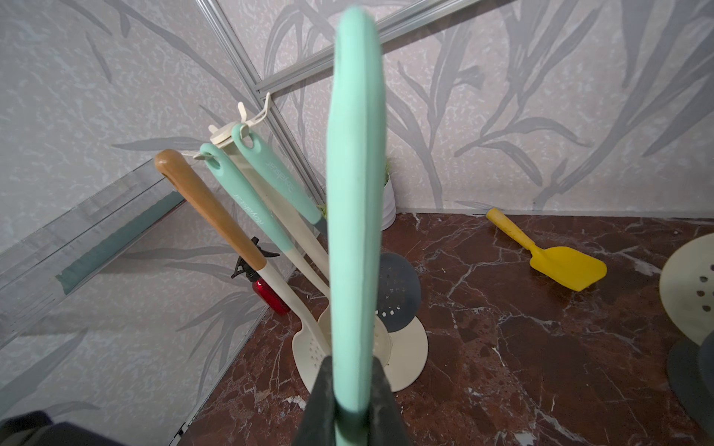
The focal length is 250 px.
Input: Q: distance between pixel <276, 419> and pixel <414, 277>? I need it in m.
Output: 0.344
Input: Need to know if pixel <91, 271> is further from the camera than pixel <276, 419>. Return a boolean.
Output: false
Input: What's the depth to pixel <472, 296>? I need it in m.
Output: 0.447
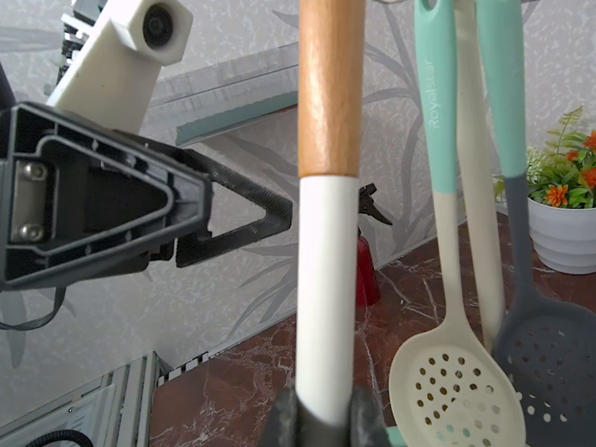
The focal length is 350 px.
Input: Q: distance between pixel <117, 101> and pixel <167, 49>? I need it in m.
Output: 0.037
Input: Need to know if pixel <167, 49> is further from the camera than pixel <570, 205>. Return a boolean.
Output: false
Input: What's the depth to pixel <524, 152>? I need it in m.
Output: 0.188
